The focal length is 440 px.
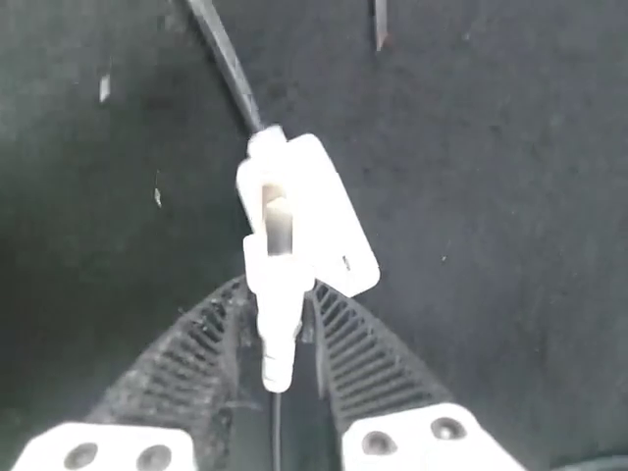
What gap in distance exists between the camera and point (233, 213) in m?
0.15

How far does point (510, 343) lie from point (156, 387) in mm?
126

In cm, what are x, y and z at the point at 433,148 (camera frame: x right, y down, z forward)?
(4.4, -2.9, 15.9)

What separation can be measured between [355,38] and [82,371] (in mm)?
142

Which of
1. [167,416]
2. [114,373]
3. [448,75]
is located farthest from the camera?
[448,75]

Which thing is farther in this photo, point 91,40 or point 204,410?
point 91,40

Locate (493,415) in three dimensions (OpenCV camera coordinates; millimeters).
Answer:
(65, 65, 157)

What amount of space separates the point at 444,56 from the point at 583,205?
0.248ft

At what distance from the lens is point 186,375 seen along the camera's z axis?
3.48 inches

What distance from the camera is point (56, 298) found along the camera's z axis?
0.14m

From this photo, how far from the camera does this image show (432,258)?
157 mm

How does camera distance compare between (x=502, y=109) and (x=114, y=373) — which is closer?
(x=114, y=373)

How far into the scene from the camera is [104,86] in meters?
0.14

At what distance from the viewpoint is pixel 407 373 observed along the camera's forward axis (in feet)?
0.30

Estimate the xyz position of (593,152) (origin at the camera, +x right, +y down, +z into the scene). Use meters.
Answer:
(0.107, -0.029, 0.168)

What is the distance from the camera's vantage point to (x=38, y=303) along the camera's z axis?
139 mm

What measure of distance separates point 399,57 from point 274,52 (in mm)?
45

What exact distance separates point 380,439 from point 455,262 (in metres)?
0.09

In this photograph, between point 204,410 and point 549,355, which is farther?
point 549,355

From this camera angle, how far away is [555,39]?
0.17 metres

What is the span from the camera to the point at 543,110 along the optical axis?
0.544ft

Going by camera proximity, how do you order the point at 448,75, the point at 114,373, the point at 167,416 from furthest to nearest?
the point at 448,75 → the point at 114,373 → the point at 167,416

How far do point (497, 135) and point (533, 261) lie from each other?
0.05 meters
